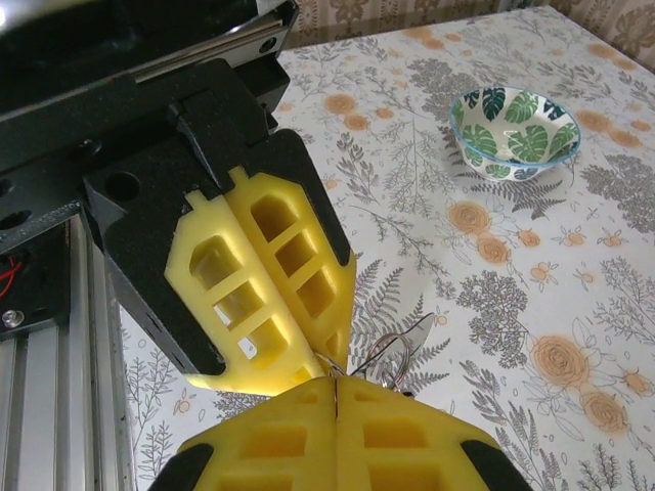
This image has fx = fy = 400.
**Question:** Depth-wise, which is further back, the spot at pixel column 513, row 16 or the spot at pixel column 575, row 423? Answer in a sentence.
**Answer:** Given the spot at pixel column 513, row 16 and the spot at pixel column 575, row 423, the farther one from the lens is the spot at pixel column 513, row 16.

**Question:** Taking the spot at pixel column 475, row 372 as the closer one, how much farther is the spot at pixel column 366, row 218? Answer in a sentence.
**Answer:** Depth-wise, the spot at pixel column 366, row 218 exceeds the spot at pixel column 475, row 372 by 0.086m.

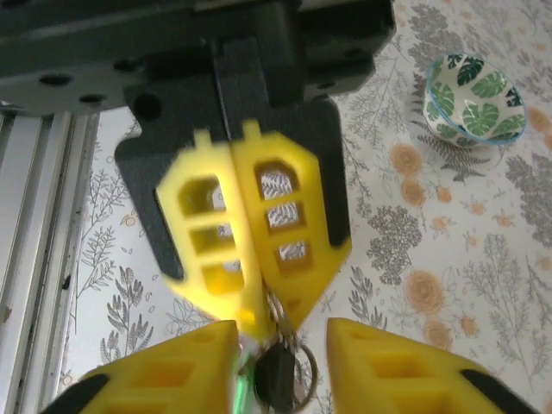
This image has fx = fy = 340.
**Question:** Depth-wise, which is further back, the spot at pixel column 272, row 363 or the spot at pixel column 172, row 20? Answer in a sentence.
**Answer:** Given the spot at pixel column 272, row 363 and the spot at pixel column 172, row 20, the farther one from the lens is the spot at pixel column 272, row 363.

